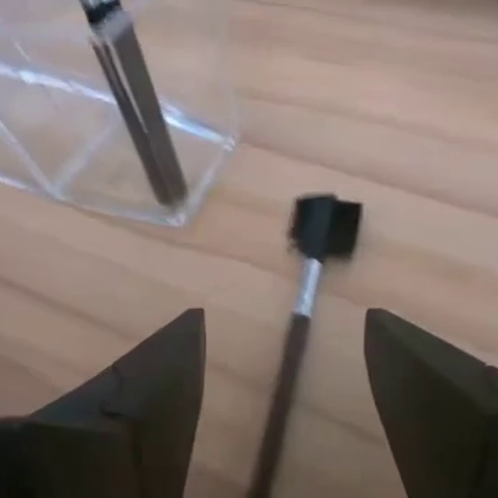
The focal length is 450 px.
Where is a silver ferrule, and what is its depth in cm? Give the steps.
Position in the image: (303, 306)
Endpoints: (302, 314), (314, 258)
Apparent size = sqrt((314 - 302)^2 + (314 - 258)^2) = 57 px
Real size: about 2.1 cm
Depth = focal length * real size / apparent size = 450 * 2.1 / 57 = 16.6 cm
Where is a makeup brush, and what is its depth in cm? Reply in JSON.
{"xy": [325, 223], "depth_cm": 16.4}
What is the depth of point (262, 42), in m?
0.230
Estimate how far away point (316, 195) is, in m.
0.174
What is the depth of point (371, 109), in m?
0.198
